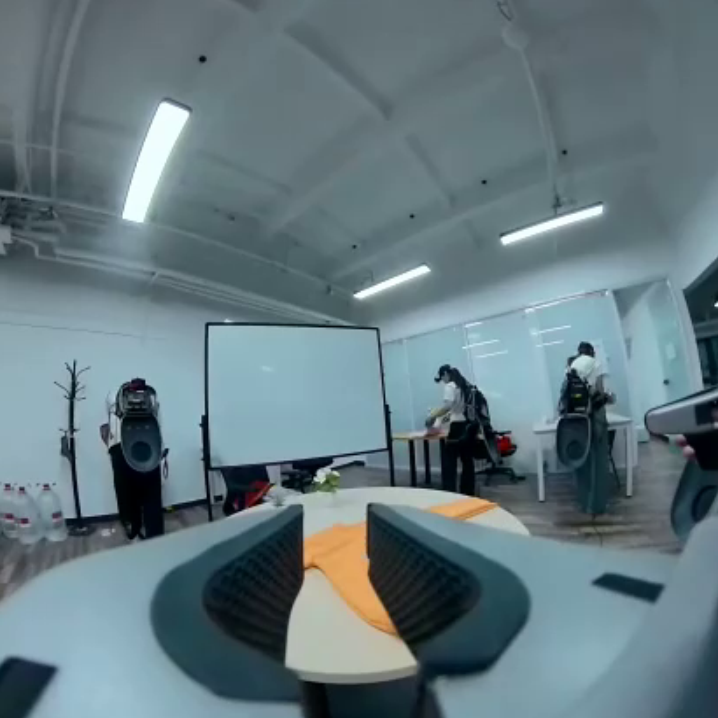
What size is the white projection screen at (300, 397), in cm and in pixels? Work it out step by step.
Physical size ≈ 117.9 cm
Edges: (205, 397), (384, 397)
Size in pixels = 384 - 205 = 179 px
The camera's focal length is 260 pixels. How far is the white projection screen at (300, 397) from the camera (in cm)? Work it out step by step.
Depth = focal length · physical size / size in pixels = 260 · 117.9 / 179 = 171.3 cm
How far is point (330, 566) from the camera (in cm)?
55.5
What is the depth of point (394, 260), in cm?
422.6
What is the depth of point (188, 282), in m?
2.84
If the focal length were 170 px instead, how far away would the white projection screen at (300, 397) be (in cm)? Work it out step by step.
Depth = focal length · physical size / size in pixels = 170 · 117.9 / 179 = 112.0 cm
